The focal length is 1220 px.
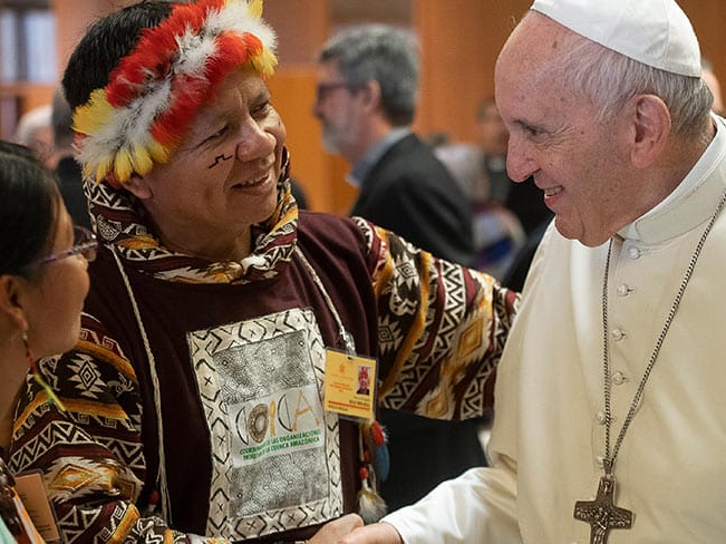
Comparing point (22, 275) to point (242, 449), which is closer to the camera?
point (22, 275)

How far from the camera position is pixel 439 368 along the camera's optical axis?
2486 mm

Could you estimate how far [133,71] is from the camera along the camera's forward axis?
2.08 metres

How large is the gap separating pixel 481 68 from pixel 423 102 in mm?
583

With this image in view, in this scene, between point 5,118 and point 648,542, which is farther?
point 5,118

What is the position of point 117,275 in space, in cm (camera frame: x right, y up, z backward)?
(-43, -1, -214)

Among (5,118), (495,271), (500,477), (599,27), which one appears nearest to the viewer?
(599,27)

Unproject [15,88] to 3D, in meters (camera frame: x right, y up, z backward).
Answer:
(-2.65, 1.40, -9.25)

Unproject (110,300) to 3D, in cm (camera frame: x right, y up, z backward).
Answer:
(-44, -5, -211)

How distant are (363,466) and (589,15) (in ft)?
3.14

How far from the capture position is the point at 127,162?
212 cm

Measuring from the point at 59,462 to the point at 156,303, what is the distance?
0.33m

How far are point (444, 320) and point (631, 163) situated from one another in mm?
587

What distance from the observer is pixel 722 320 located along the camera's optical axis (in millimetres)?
2004

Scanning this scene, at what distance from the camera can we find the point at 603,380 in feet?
7.13

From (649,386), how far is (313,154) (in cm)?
615

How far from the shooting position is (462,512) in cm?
233

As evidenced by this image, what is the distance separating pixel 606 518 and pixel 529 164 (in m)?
0.61

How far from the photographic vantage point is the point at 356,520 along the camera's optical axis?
88.0 inches

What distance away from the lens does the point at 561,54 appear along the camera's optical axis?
1.99 meters

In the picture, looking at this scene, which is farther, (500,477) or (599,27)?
(500,477)

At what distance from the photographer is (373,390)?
2.32 metres

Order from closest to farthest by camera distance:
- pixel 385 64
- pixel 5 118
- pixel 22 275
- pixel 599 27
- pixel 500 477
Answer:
pixel 22 275
pixel 599 27
pixel 500 477
pixel 385 64
pixel 5 118
